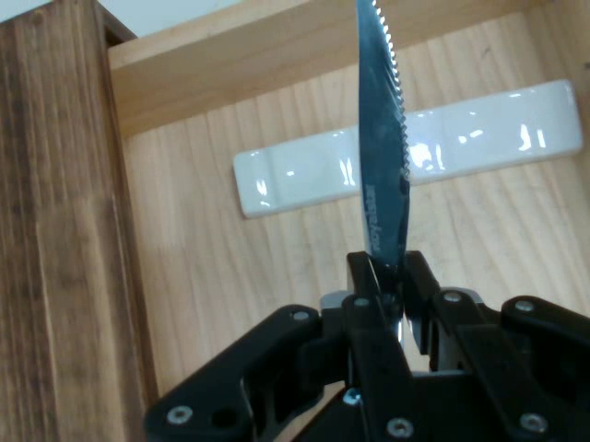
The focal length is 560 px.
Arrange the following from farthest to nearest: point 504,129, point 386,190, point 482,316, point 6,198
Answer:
point 504,129 → point 6,198 → point 386,190 → point 482,316

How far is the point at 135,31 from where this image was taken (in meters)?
0.466

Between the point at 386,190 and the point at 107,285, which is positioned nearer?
the point at 386,190

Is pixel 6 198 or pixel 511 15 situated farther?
pixel 511 15

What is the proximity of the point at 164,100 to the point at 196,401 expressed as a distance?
1.005ft

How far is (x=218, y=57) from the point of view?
34.6 cm

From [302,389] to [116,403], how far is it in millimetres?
167

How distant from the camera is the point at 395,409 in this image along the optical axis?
0.318 feet

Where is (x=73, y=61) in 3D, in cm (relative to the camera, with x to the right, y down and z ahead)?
(-12.6, -9.1, 32.0)

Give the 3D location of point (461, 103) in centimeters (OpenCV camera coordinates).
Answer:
(10.3, -7.2, 34.7)

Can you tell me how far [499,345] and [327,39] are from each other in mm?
274

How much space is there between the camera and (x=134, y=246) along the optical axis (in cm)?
30.4

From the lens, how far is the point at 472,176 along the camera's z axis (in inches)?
14.05

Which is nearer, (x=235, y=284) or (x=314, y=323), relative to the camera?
(x=314, y=323)

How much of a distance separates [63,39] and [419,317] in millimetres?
270

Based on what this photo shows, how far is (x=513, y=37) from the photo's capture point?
0.368 m

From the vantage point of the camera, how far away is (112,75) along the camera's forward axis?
340 millimetres

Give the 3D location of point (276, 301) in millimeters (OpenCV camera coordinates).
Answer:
(-13, 55, 374)

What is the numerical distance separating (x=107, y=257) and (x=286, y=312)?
0.565 feet

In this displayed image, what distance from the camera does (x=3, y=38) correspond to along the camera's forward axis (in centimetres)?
33.5

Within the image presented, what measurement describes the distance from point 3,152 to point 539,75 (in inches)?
12.91

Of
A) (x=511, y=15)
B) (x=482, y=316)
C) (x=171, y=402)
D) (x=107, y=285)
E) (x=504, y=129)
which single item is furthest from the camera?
(x=511, y=15)

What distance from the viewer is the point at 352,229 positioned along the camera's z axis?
14.53 inches
